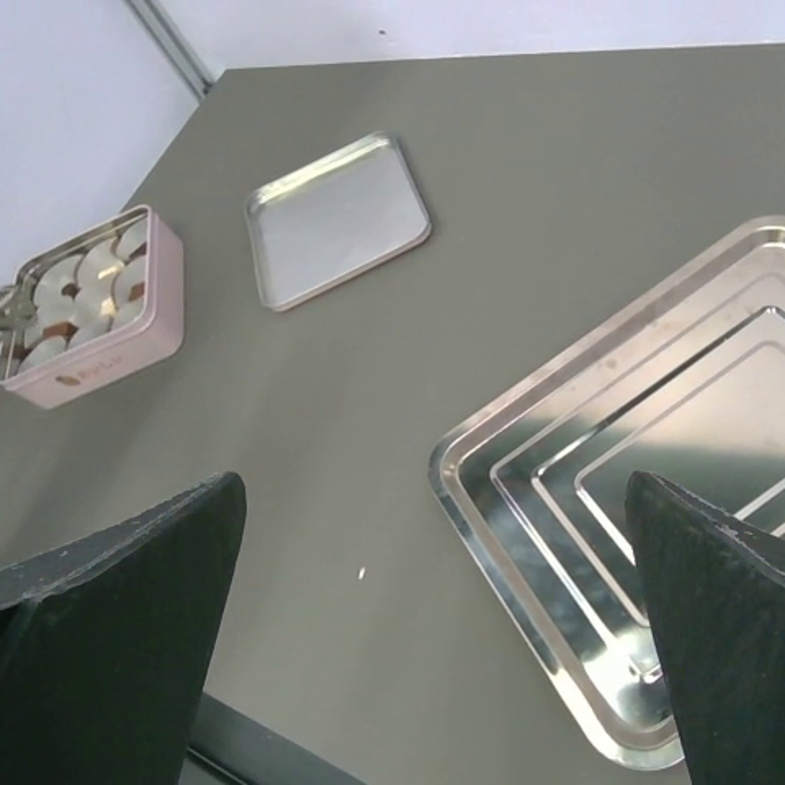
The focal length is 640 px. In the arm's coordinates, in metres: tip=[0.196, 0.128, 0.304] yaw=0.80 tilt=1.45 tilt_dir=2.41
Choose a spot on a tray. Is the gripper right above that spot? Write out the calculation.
Tray: at (782, 380)
Spot straight below the gripper: (589, 681)
Error right in the picture ≈ 0.156 m
Error up in the picture ≈ 0.184 m
Picture right, in the arm's axes = (cos(yaw), sin(yaw)) = (cos(0.80), sin(0.80)) = (0.697, 0.717)
Picture up, in the arm's axes = (-sin(yaw), cos(yaw)) = (-0.717, 0.697)
Move = error right × picture right + error up × picture up = 0.156 × (0.697, 0.717) + 0.184 × (-0.717, 0.697) = (-0.023, 0.240) m
Target = tip + move = (0.196, 0.128) + (-0.023, 0.240) = (0.173, 0.368) m
Length of the move = √((-0.023)² + 0.240²) = 0.241 m
Lined up (within 0.02 m)? 0.241 ≥ 0.02, so no
